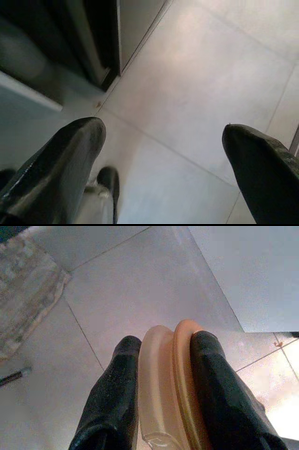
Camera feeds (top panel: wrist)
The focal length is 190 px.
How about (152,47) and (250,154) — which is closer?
(250,154)

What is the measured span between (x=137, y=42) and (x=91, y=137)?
630mm

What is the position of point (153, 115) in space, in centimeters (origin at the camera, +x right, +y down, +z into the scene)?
(1.2, 2.1, 65.5)

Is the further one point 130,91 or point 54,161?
point 130,91

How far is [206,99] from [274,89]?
0.944 feet

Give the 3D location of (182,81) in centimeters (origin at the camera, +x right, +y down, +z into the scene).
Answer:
(11.9, -10.3, 68.8)

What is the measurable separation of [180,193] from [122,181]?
7.75 inches

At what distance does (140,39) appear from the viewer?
66.9cm

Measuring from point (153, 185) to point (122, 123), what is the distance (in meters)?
0.23

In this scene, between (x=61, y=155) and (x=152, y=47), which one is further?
(x=152, y=47)

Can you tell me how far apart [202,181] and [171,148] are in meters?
0.15

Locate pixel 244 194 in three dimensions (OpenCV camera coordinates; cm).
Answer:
(4.3, 3.9, 8.6)

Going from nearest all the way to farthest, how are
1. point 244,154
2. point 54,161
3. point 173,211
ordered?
point 54,161 → point 244,154 → point 173,211

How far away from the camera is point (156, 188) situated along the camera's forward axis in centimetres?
62.2

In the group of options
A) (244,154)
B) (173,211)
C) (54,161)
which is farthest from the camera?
(173,211)

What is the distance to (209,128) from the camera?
2.206 ft

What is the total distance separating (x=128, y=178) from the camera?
24.27 inches

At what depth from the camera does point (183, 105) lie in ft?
2.21

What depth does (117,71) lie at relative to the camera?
63.7 cm

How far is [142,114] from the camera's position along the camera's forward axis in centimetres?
65.2

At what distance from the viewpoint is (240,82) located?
28.28 inches

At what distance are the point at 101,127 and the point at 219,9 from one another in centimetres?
84.7

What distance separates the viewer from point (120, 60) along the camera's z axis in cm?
56.5
